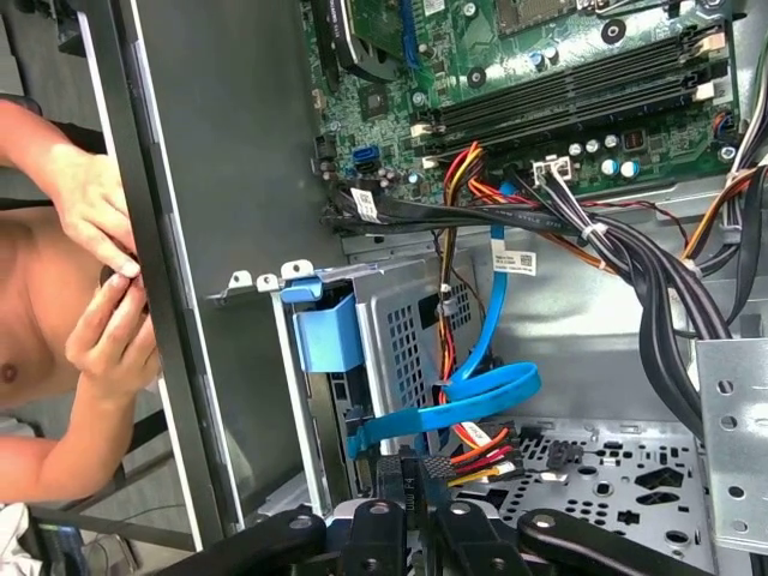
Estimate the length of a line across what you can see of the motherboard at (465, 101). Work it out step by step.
Physical size ≈ 24.9 cm
Endpoints: (313, 101), (737, 101)
Apparent size = 737 - 313 = 424 px
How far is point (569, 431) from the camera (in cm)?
30.4
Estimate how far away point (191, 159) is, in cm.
22.8
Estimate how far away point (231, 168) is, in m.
0.257
